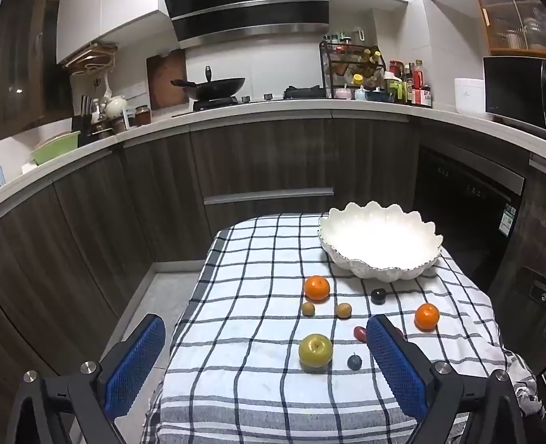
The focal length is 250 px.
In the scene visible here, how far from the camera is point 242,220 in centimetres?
113.7

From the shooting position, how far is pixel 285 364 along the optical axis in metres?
0.303

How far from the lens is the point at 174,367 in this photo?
0.967ft

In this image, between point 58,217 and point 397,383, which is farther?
point 58,217

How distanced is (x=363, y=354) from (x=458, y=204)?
0.710 metres

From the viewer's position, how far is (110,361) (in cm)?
6.1

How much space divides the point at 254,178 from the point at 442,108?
1002 mm

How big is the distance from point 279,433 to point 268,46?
1672mm

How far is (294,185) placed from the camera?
41.82 inches

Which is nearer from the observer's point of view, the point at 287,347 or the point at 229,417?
the point at 229,417

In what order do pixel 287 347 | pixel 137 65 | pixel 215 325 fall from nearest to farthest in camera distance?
1. pixel 287 347
2. pixel 215 325
3. pixel 137 65

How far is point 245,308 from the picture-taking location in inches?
16.15

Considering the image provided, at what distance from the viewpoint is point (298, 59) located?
1.261m

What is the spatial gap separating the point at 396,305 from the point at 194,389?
1.185 feet

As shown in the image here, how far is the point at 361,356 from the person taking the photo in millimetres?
299

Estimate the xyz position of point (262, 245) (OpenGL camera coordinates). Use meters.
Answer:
(-0.027, -0.058, -0.592)

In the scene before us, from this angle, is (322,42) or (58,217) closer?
(58,217)

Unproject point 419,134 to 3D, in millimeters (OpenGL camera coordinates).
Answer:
(645, 404, -894)

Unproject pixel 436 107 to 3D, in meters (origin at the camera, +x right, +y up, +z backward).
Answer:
(0.799, 0.586, -0.906)

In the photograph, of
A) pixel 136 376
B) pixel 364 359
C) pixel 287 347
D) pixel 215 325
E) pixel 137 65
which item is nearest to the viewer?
pixel 136 376

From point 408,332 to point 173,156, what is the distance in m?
1.047

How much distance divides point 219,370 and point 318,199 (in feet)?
2.946

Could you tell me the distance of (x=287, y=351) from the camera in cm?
32.4
